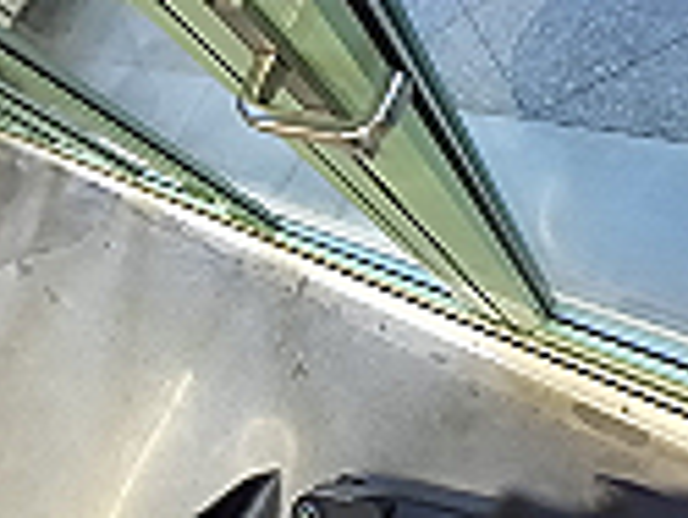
- Camera distance of the handle at (x=327, y=129)? (Unit: metres) Return JSON.
- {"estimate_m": 0.31}
- Which object, the spot at (x=211, y=377) or the spot at (x=410, y=311), has more distance to the camera? Return JSON.
- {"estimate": "spot at (x=211, y=377)"}
- what depth is the spot at (x=619, y=256) at
(Unit: metres) Return JSON.
- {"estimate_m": 1.16}
- Who's farther from the camera here, the spot at (x=393, y=421) or the spot at (x=641, y=465)? Return JSON.
- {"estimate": "spot at (x=393, y=421)"}
- Pick the farther one: the spot at (x=266, y=63) or the spot at (x=68, y=454). Return JSON.
- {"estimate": "spot at (x=68, y=454)"}
